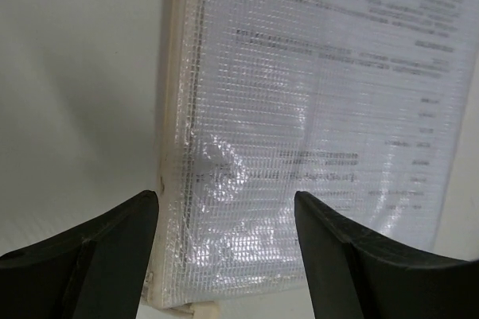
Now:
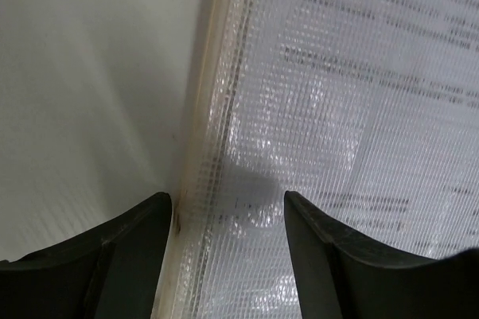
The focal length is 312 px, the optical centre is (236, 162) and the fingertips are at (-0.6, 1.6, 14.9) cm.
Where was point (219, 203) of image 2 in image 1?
[195, 164]
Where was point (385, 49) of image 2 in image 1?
[319, 27]
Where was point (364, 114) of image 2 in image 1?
[308, 81]
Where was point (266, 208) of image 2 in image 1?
[235, 166]
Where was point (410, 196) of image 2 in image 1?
[358, 150]
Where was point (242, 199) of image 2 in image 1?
[214, 160]
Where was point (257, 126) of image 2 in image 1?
[220, 96]
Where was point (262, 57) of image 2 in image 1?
[218, 38]
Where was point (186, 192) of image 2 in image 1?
[166, 156]
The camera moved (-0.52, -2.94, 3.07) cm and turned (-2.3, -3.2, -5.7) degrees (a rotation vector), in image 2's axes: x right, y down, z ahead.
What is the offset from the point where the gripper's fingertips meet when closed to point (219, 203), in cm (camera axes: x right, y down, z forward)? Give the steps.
In image 1: (195, 164)
Lens distortion: small
With the camera's turn undone = (195, 164) rotated by (2.3, 3.2, 5.7) degrees = (213, 148)
Shift in y = 148 - 203 = -55 px
Pixels from centre = 148 - 162 = -14 px
Depth = (focal length * move down - pixels from centre * move ahead) / shift = (312 * (-2.94) - (-14) * 3.07) / (-55) = (-917.28 - (-42.98)) / (-55) = -874.3 / (-55) = 15.9 cm
Right of the camera = (x - centre x) * depth / focal length = (219 - 236) * 15.9 / 312 = -0.9 cm
Down from the camera = (y - centre y) * depth / focal length = (203 - 162) * 15.9 / 312 = 2.1 cm
From the fingertips = (right, down, depth) - fingertips = (-0.9, 2.1, 15.9) - (-0.6, 1.6, 14.9) = (-0.3, 0.5, 1.0) cm
Between the fingers? maybe
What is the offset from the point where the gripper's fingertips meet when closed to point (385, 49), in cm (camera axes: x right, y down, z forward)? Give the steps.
In image 1: (319, 27)
Lens distortion: small
With the camera's turn undone = (319, 27) rotated by (2.3, 3.2, 5.7) degrees = (354, 19)
Shift in x = 354 - 385 = -31 px
Pixels from centre = 354 - 236 = 118 px
Depth = (focal length * move right - pixels from centre * move ahead) / shift = (312 * (-0.52) - 118 * 3.07) / (-31) = (-162.24 - 362.26) / (-31) = -524.5 / (-31) = 16.9 cm
Right of the camera = (x - centre x) * depth / focal length = (385 - 236) * 16.9 / 312 = 8.1 cm
Down from the camera = (y - centre y) * depth / focal length = (49 - 162) * 16.9 / 312 = -6.1 cm
From the fingertips = (right, down, depth) - fingertips = (8.1, -6.1, 16.9) - (-0.6, 1.6, 14.9) = (8.7, -7.7, 2.0) cm
Between the fingers? no
